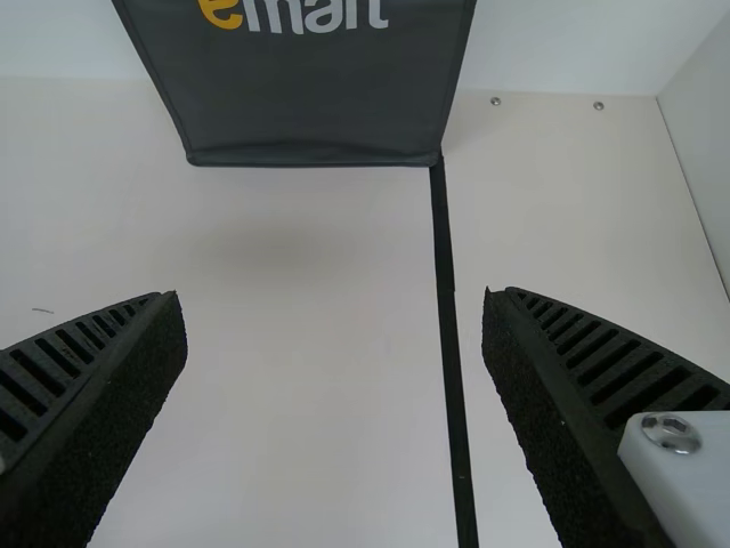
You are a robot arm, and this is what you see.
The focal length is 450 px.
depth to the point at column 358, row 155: 20.4 inches
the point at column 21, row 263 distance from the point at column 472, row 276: 18.8 inches
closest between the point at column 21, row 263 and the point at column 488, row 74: The point at column 21, row 263
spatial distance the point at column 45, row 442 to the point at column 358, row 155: 19.0 inches
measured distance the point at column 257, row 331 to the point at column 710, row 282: 19.5 inches
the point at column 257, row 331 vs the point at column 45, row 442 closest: The point at column 45, row 442
